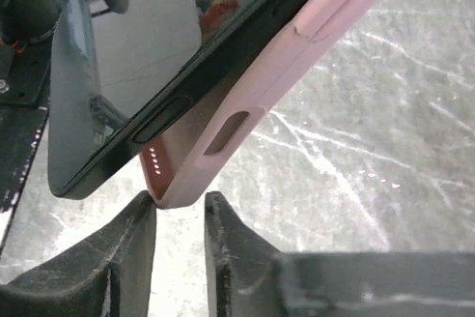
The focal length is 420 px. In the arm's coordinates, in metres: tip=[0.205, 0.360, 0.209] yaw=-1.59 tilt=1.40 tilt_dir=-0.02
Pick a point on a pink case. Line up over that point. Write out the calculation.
Pink case: at (185, 157)
Where the gripper would land: (181, 200)
Offset right in the image ~ 0.003 m
Offset up in the image ~ -0.004 m
Image right, in the arm's axes = (cos(yaw), sin(yaw)) = (cos(-1.59), sin(-1.59)) = (-0.019, -1.000)
Image up, in the arm's axes = (-sin(yaw), cos(yaw)) = (1.000, -0.019)
Move = offset right * image right + offset up * image up = 0.003 * (-0.019, -1.000) + (-0.004) * (1.000, -0.019) = (-0.004, -0.003) m
New position = tip + move = (0.205, 0.360) + (-0.004, -0.003) = (0.201, 0.357) m
Distance to move = sqrt((-0.004)**2 + (-0.003)**2) = 0.005 m
Lined up to begin with (within 0.02 m)? 0.005 < 0.02, so yes
